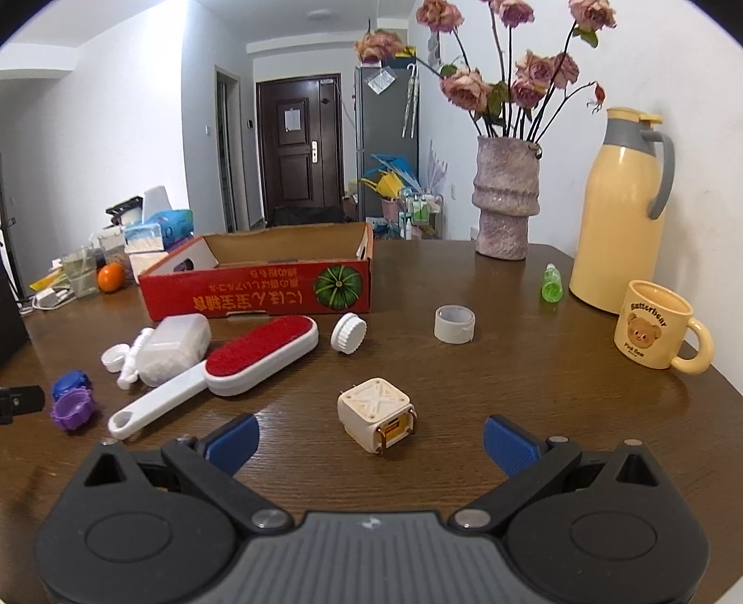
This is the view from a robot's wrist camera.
Test: the tape roll width greater than 0.019 m? Reply YES or NO.
=> YES.
Ignore everything else; how wide is the cream plug adapter (m)? Round it. Leave out the unit.
=> 0.05
Farther one, the green bottle or the cream plug adapter?
=> green bottle
How far does the vase lie from the point of view of this shot (m)? Round it. Leave out the unit.
=> 0.57
Which one is closer to the lens, the bear mug or the open red cardboard box, in this image?
=> bear mug
Let me know the depth of the white lid. I need it in m. Round it. Leave out the unit.
=> 0.33
